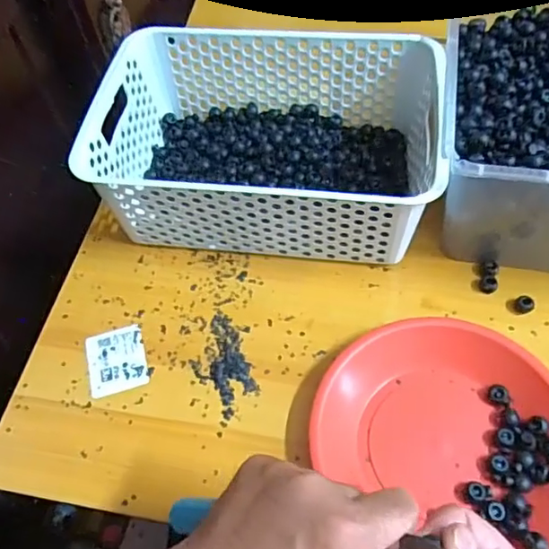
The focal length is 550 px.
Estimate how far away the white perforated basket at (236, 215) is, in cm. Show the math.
Edge pixels: (68, 155), (449, 168)
Actual span ≈ 37.2 cm
Span in the image = sqrt((449 - 68)^2 + (168 - 155)^2) = 381 px
Depth = focal length * actual span / span in the image = 550 * 37.2 / 381 = 53.7 cm
